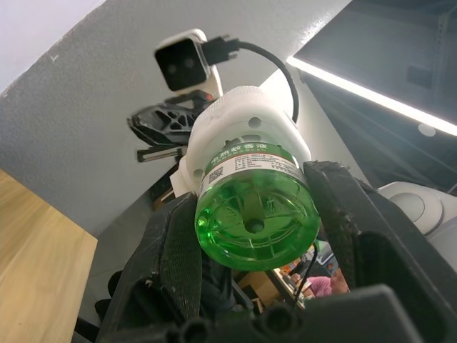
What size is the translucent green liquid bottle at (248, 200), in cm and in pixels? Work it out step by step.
Real size ≈ 4.8 cm
Endpoints: (228, 148), (273, 267)
Size in pixels = √((273 - 228)² + (267 - 148)²) = 127 px
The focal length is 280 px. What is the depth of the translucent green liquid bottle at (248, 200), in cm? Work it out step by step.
Distance from the camera = focal length × real size / size in pixels = 280 × 4.8 / 127 = 10.6 cm
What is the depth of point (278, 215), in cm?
9.9
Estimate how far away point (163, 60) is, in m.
0.227
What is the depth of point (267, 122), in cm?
12.4
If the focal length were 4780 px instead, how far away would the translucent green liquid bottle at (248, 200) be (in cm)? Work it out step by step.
Distance from the camera = focal length × real size / size in pixels = 4780 × 4.8 / 127 = 180.7 cm
